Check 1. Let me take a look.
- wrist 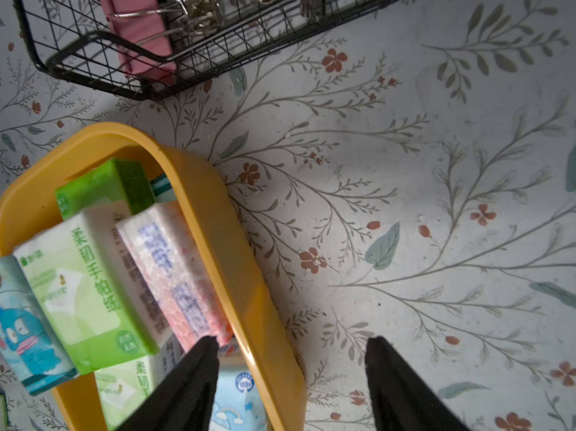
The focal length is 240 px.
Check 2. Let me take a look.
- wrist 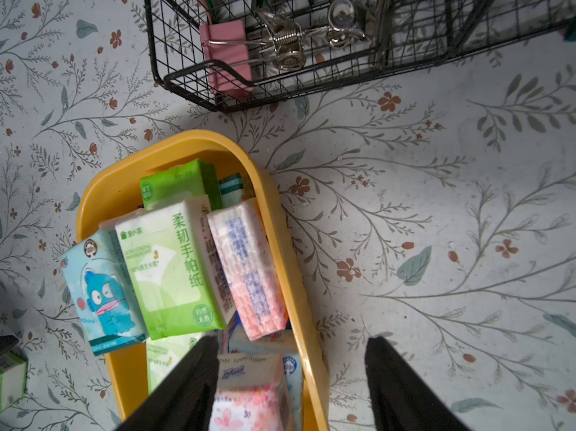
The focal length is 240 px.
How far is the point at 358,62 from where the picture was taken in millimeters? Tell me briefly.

187 mm.

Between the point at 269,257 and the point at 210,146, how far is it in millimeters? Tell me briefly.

About 84 mm, straight-line.

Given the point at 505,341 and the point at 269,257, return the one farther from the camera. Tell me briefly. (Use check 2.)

I'd go with the point at 505,341.

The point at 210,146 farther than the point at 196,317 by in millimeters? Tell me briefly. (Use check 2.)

Close to 24 mm.

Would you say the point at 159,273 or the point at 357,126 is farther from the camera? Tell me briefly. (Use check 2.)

Farther: the point at 357,126

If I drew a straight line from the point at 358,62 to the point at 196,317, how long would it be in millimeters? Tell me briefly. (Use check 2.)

206 mm

